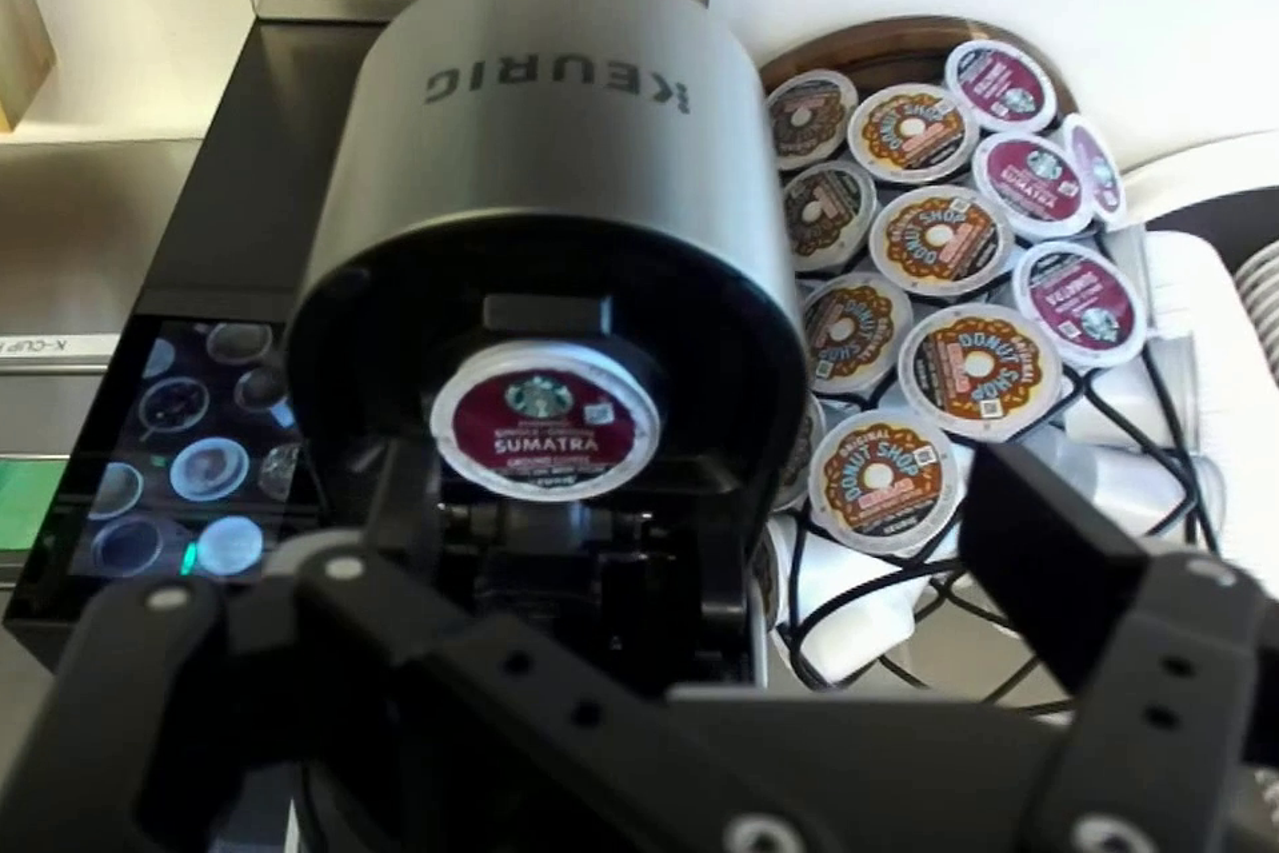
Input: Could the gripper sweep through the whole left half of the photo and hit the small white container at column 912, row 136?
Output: No
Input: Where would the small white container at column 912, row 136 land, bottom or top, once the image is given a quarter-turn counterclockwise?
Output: Top
